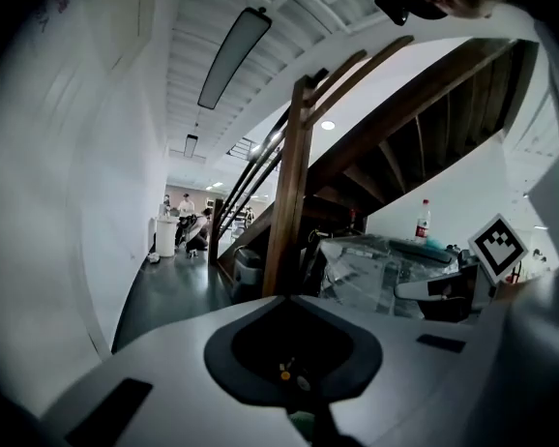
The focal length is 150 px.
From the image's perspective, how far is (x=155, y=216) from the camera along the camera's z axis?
106.62 inches

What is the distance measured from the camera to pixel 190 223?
119.11 inches

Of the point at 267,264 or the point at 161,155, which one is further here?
the point at 161,155

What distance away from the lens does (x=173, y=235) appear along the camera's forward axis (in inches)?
101.37

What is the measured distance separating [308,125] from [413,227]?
5.184 ft

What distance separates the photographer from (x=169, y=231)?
2452 millimetres

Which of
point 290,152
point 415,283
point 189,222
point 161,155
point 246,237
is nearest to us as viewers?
point 415,283

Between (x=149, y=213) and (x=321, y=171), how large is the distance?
2.923 meters

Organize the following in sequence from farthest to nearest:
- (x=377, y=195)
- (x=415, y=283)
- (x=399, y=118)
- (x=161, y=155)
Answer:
(x=161, y=155) > (x=377, y=195) > (x=399, y=118) > (x=415, y=283)

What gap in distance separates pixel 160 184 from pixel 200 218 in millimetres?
1297

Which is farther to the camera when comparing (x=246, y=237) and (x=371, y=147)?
(x=246, y=237)

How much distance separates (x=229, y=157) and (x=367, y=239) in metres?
4.606

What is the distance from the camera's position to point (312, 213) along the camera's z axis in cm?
138.5

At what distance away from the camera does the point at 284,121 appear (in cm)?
115.8

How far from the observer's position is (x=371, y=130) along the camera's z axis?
65.3 cm

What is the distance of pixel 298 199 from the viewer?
99.1 centimetres

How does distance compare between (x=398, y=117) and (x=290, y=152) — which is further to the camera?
(x=290, y=152)

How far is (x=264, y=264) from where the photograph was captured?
127.4 centimetres

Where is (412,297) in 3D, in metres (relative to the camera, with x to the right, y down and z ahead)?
(0.186, 0.104, 0.147)

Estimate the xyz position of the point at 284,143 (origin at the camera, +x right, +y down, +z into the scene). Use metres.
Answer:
(0.037, -0.599, 1.018)

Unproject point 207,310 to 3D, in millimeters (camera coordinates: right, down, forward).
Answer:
(-778, 925, 1343)

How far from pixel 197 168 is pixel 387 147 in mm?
4869

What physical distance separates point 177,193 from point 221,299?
15.669ft
